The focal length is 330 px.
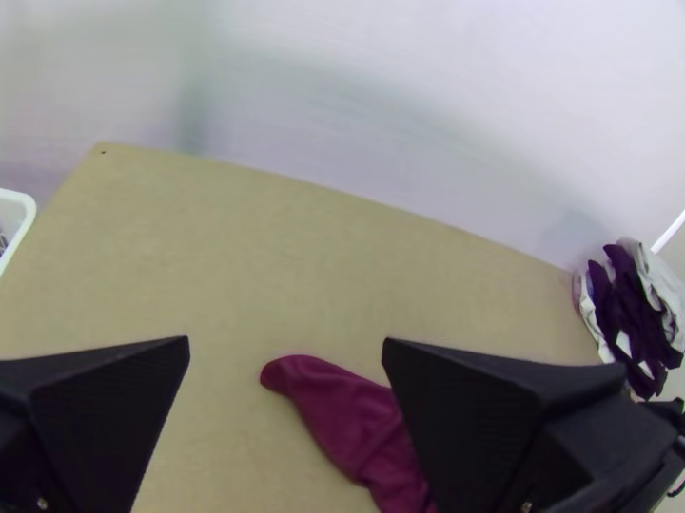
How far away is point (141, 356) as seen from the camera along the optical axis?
0.067 meters

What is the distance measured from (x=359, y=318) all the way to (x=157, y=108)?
44.0 cm

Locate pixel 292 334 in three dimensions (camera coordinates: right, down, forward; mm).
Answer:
(-47, 76, 310)

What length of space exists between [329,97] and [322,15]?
130mm

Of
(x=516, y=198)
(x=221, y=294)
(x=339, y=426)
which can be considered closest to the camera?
(x=339, y=426)

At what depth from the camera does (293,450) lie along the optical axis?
240 millimetres

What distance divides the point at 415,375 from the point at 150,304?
271 millimetres

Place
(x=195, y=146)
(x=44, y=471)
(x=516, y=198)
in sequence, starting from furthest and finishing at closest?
(x=516, y=198)
(x=195, y=146)
(x=44, y=471)

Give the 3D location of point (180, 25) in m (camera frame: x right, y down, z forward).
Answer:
(-0.208, -0.329, 0.332)

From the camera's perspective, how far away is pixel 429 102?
1.532 ft

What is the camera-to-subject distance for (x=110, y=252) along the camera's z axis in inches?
11.16

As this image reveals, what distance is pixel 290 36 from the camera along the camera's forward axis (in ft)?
1.240

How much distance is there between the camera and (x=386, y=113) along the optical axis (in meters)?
0.480

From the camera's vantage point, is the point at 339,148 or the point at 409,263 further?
the point at 339,148

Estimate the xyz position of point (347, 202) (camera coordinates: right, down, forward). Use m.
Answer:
(0.009, -0.077, 0.471)

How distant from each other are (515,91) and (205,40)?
489 mm

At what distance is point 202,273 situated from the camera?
0.313 m

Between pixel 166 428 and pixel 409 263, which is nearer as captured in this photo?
pixel 166 428

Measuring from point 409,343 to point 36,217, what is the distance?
43.4cm

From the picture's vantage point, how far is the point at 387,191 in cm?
58.6

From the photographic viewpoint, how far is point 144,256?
29.7 cm

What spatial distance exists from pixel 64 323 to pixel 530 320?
2.044 feet

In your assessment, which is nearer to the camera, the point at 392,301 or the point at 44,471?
the point at 44,471
